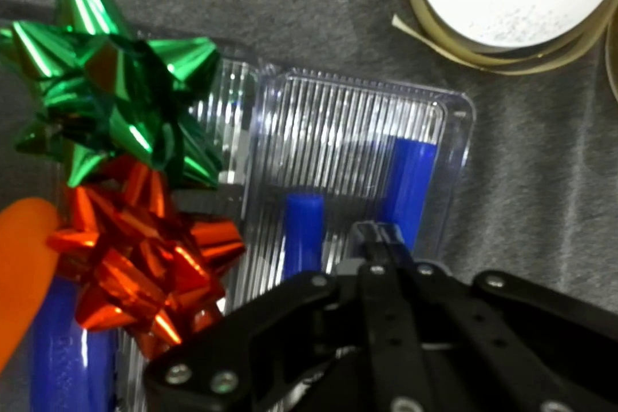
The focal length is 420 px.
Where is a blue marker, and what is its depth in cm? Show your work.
Position in the image: (413, 155)
Edges: (385, 189), (425, 198)
Size in pixels = √((425 − 385)² + (198 − 189)²) = 41 px
Real size ≈ 1.7 cm
Distance from the camera = focal length × real size ÷ size in pixels = 420 × 1.7 ÷ 41 = 17.4 cm
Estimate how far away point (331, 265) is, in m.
0.191
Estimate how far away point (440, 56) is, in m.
0.176
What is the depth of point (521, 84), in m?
0.178
